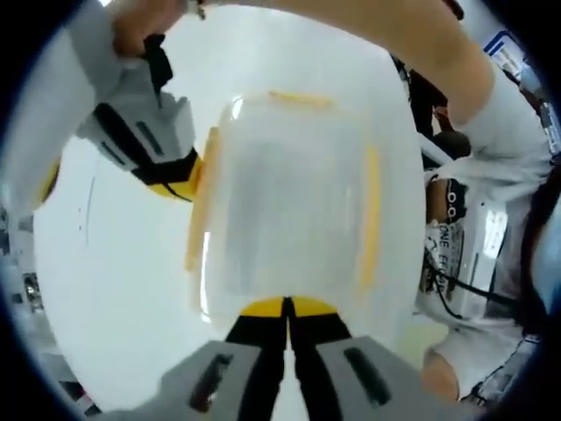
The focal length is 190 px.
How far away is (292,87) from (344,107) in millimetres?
82

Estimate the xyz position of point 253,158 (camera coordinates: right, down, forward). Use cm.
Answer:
(-3.6, -6.1, 21.0)

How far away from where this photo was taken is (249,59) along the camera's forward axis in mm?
233

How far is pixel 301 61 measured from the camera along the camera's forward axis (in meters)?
0.236

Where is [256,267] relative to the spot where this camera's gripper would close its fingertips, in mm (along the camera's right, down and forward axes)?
(-28, 12, 71)

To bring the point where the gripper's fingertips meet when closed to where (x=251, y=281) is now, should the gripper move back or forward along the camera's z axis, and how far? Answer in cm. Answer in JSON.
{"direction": "forward", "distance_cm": 6.9}

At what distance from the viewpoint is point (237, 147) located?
8.30 inches

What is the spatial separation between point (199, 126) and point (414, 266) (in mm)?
352

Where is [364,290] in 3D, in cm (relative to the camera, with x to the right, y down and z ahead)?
(9.7, 9.8, 19.7)

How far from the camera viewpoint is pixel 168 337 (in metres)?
0.175

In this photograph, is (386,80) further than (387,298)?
Yes

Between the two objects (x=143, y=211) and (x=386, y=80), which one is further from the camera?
(x=386, y=80)

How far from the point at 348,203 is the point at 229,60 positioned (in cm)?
30.6

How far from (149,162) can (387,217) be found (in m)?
0.253

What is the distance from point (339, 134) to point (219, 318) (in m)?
0.275

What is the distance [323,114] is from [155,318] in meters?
0.367

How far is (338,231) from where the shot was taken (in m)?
0.205

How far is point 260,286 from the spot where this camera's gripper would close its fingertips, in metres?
0.080

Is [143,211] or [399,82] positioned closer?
[143,211]

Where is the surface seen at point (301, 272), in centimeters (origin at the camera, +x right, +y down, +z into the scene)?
(1.9, 6.8, 19.7)

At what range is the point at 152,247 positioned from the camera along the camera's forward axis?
190 millimetres

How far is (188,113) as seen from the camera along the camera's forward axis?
10.0 cm

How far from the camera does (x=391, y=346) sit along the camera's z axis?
0.188m

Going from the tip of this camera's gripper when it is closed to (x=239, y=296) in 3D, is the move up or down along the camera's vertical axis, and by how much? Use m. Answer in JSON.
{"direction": "down", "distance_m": 0.046}

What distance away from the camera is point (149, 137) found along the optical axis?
83mm
